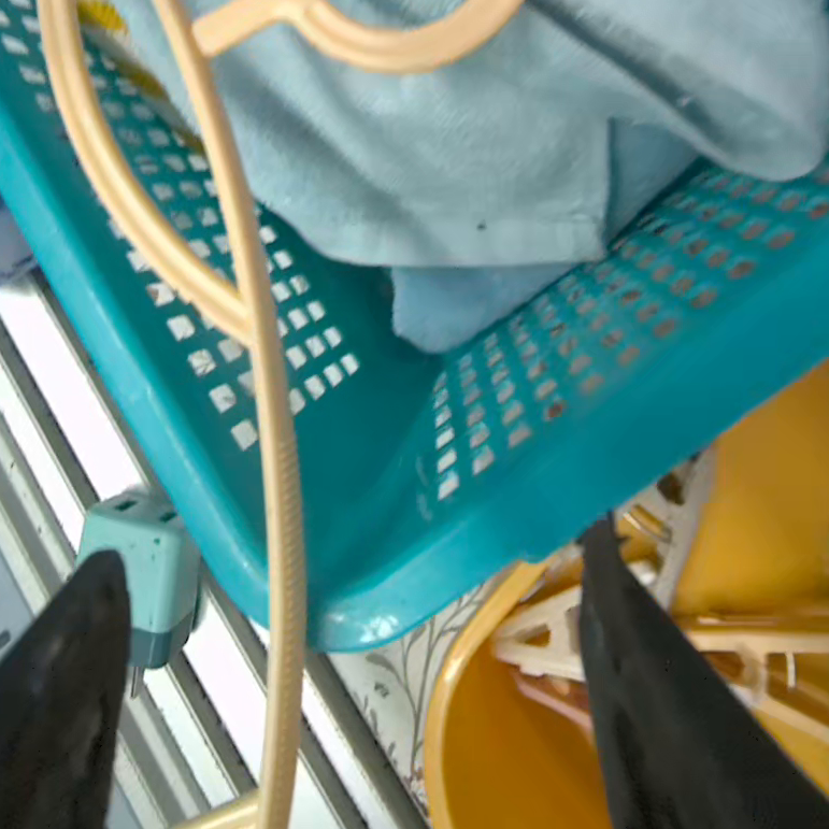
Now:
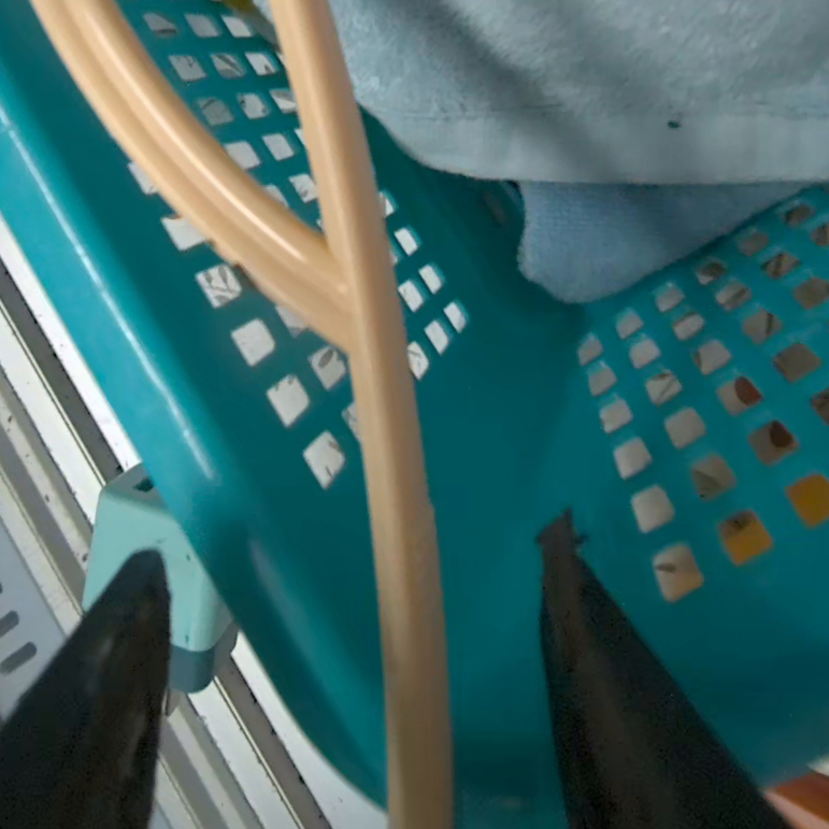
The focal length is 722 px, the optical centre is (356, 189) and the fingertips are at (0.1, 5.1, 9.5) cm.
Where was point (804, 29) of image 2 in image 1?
[537, 169]
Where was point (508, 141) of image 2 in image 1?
[378, 238]
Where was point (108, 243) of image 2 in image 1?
[114, 300]
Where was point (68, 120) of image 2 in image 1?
[92, 226]
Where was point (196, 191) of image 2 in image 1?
[167, 264]
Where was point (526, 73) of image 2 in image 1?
[386, 194]
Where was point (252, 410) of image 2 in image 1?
[201, 403]
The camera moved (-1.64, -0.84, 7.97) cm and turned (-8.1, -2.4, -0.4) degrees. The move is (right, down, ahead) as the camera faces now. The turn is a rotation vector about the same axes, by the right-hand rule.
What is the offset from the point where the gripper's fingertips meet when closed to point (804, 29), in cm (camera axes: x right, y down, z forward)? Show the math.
Match in image 1: (537, 169)
Lens distortion: small
Without the rotation = (537, 169) rotated by (8.1, 2.4, 0.4) degrees = (573, 66)
Disparity in x = 573 - 804 = -231 px
Pixels from centre = 573 - 356 = 217 px
Depth = (focal length * move right - pixels from centre * move ahead) / disparity = (722 * (-1.64) - 217 * 7.97) / (-231) = (-1184.08 - 1729.49) / (-231) = -2913.57 / (-231) = 12.6 cm
Right of the camera: about 7.8 cm
Down from the camera: about -2.6 cm
Offset = (right, down, depth) - fingertips = (7.8, -2.6, 12.6) - (0.1, 5.1, 9.5) = (7.7, -7.7, 3.1) cm
Between the fingers? no
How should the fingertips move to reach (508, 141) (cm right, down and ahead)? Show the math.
Match in image 1: (378, 238)
Lens distortion: small
Without the rotation = (378, 238) rotated by (8.1, 2.4, 0.4) degrees = (408, 136)
Disparity in x = 408 - 508 = -100 px
Pixels from centre = 408 - 356 = 52 px
Depth = (focal length * move right - pixels from centre * move ahead) / disparity = (722 * (-1.64) - 52 * 7.97) / (-100) = (-1184.08 - 414.44) / (-100) = -1598.52 / (-100) = 16.0 cm
Right of the camera = (x - centre x) * depth / focal length = (508 - 356) * 16.0 / 722 = 3.4 cm
Down from the camera = (y - centre y) * depth / focal length = (141 - 189) * 16.0 / 722 = -1.1 cm
Offset = (right, down, depth) - fingertips = (3.4, -1.1, 16.0) - (0.1, 5.1, 9.5) = (3.3, -6.2, 6.5) cm
Between the fingers? no
